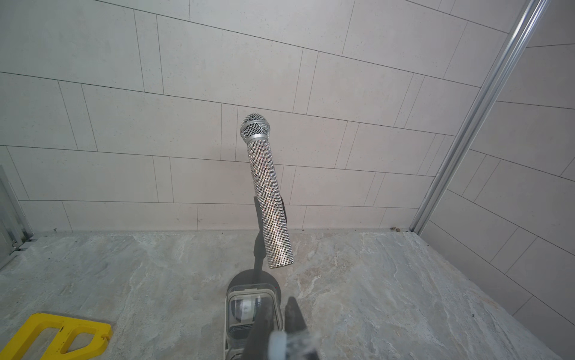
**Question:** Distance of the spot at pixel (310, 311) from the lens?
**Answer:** About 40.5 cm.

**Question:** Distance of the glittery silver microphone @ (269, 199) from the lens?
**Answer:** About 29.4 cm.

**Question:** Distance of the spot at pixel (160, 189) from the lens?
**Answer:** About 50.8 cm.

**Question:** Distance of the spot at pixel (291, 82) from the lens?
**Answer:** About 46.2 cm.

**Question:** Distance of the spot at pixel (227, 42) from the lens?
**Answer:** About 40.5 cm.

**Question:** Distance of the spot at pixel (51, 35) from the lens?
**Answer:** About 35.0 cm.

